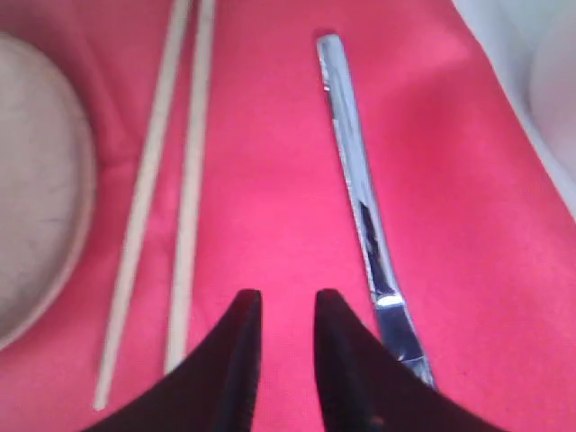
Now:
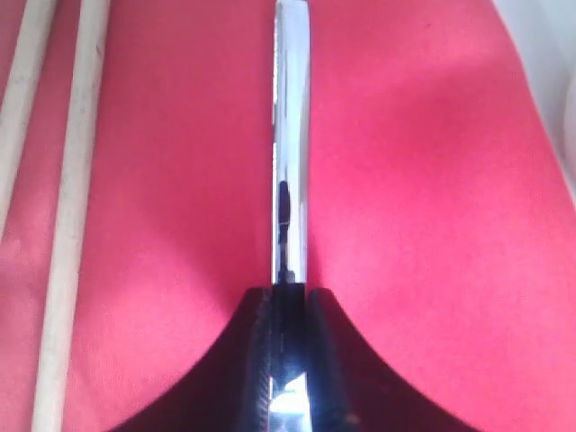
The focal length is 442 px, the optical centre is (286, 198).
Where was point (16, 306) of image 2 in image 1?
[156, 260]
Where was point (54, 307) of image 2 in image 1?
[180, 258]
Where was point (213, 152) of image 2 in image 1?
[275, 146]
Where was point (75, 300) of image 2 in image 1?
[192, 253]
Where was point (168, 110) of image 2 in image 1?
[244, 122]
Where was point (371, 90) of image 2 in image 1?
[381, 91]
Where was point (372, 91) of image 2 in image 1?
[382, 92]
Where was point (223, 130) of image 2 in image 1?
[281, 131]
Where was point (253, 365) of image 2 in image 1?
on the gripper
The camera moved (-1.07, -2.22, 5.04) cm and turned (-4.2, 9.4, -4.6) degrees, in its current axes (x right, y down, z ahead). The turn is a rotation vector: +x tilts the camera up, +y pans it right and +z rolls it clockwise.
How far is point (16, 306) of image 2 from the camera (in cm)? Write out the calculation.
Match in image 1: (156, 260)
Lens distortion: small
Without the rotation = (156, 260) rotated by (4.2, -9.4, 4.6) degrees = (70, 216)
Parallax in y = 216 - 306 = -90 px
Pixels from centre = 216 - 198 = 18 px
Depth = (focal length × move down - pixels from centre × move ahead) / parallax = (442 × (-2.22) - 18 × 5.04) / (-90) = (-981.24 - 90.72) / (-90) = -1071.96 / (-90) = 11.9 cm
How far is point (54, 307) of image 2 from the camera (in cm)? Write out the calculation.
Match in image 1: (180, 258)
Lens distortion: small
Without the rotation = (180, 258) rotated by (4.2, -9.4, 4.6) degrees = (97, 216)
Parallax in y = 216 - 307 = -91 px
Pixels from centre = 216 - 198 = 18 px
Depth = (focal length × move down - pixels from centre × move ahead) / parallax = (442 × (-2.22) - 18 × 5.04) / (-91) = (-981.24 - 90.72) / (-91) = -1071.96 / (-91) = 11.8 cm
